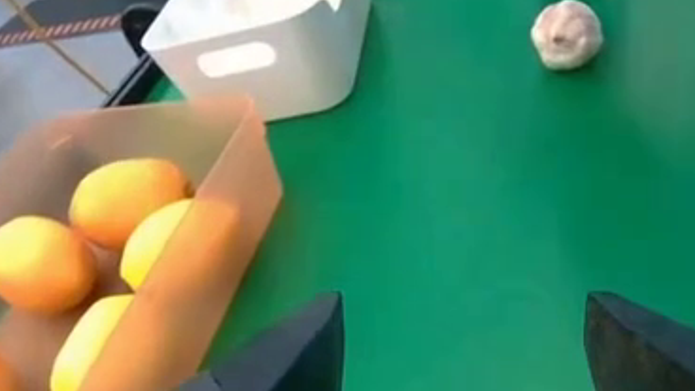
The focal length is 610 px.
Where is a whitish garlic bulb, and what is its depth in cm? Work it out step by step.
Pixel: (567, 34)
Edges: (553, 4), (581, 66)
Apparent size = √((581 − 553)² + (66 − 4)²) = 68 px
Real size ≈ 4.4 cm
Depth = focal length × real size / apparent size = 610 × 4.4 / 68 = 39.5 cm
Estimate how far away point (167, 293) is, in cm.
29.9
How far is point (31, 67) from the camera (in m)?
3.156
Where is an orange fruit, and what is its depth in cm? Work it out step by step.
Pixel: (38, 261)
Edges: (0, 226), (76, 302)
Apparent size = √((76 − 0)² + (302 − 226)²) = 107 px
Real size ≈ 6.5 cm
Depth = focal length × real size / apparent size = 610 × 6.5 / 107 = 37.1 cm
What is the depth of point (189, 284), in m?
0.316
